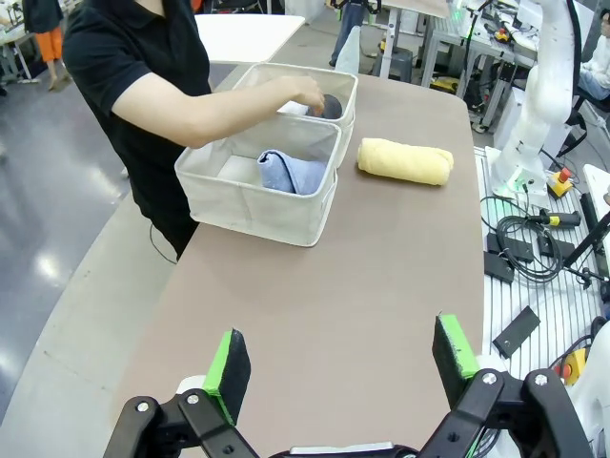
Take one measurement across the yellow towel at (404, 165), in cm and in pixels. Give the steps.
Physical size ≈ 7.7 cm
Endpoints: (402, 178), (408, 145)
Size in the image = √((408 - 402)² + (178 - 145)²) = 34 px
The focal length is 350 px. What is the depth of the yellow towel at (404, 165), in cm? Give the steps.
Distance = focal length · physical size / size in the image = 350 · 7.7 / 34 = 79.3 cm
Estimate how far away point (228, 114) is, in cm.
57.3
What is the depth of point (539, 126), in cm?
80.3
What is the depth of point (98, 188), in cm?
194.4
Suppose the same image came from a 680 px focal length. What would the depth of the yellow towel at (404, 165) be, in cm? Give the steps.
Distance = focal length · physical size / size in the image = 680 · 7.7 / 34 = 154.0 cm
